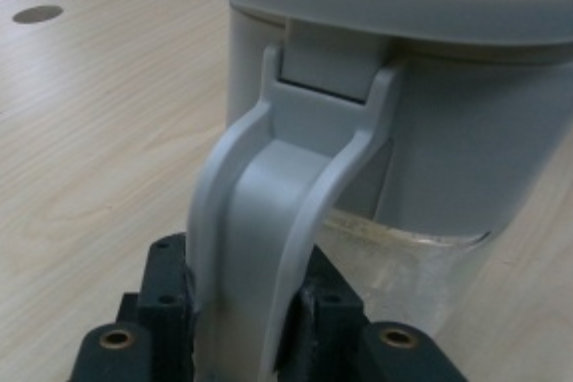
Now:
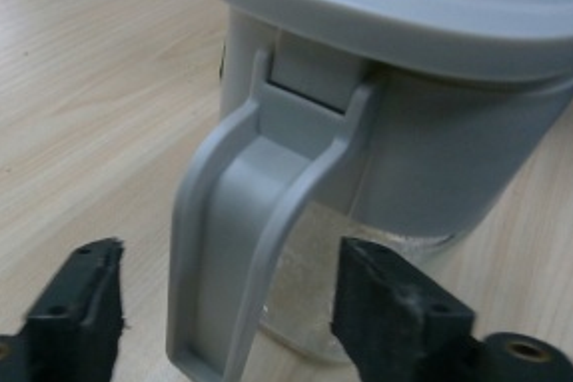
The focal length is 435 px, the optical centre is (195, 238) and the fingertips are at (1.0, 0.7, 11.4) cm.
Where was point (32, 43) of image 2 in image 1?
[113, 80]
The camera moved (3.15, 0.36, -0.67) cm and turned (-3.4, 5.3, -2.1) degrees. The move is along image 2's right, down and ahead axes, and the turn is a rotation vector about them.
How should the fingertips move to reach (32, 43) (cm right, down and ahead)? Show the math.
In image 1: (113, 80)
Lens distortion: small
Without the rotation = (113, 80) rotated by (3.4, -5.3, 2.1) degrees = (75, 42)
Parallax in x = 75 − 32 = 43 px
Pixels from centre = 75 − 195 = -120 px
Depth = (focal length × move right − pixels from centre × move ahead) ÷ parallax = (435 × 3.15 − (-120) × (-0.67)) ÷ 43 = (1370.25 − 80.4) ÷ 43 = 1289.85 ÷ 43 = 30.0 cm
Right of the camera ≈ -11.3 cm
Down from the camera ≈ -13.6 cm
From the fingertips = (right, down, depth) − fingertips = (-11.3, -13.6, 30.0) − (1.0, 0.7, 11.4) = (-12.3, -14.3, 18.6) cm
Between the fingers? no
